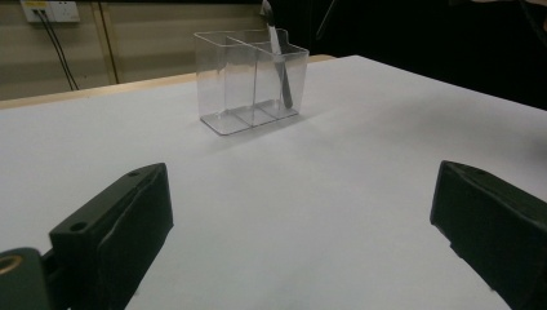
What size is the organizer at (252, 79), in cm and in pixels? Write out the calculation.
Physical span ≈ 13.1 cm
Opposite edges: (198, 84), (304, 79)
Span in the image = √((304 - 198)² + (84 - 79)²) = 106 px
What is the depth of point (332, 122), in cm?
37.7
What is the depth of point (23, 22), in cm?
104.3
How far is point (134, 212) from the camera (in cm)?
6.8
